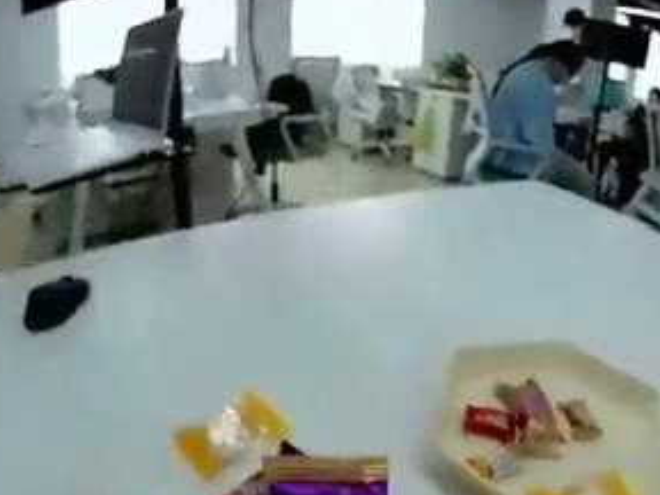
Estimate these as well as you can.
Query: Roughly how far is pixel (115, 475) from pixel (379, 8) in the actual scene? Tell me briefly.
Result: 217.6 inches or so.
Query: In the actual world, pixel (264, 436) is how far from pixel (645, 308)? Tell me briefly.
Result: Straight line: 20.2 inches.
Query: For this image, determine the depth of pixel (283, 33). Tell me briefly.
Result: The camera is 183.5 inches from pixel (283, 33).
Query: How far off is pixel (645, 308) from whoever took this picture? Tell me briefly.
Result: About 21.2 inches.
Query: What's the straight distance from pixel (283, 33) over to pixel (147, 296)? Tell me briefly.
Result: I get 186.1 inches.
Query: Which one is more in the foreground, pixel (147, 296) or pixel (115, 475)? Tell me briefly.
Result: Pixel (115, 475) is closest.
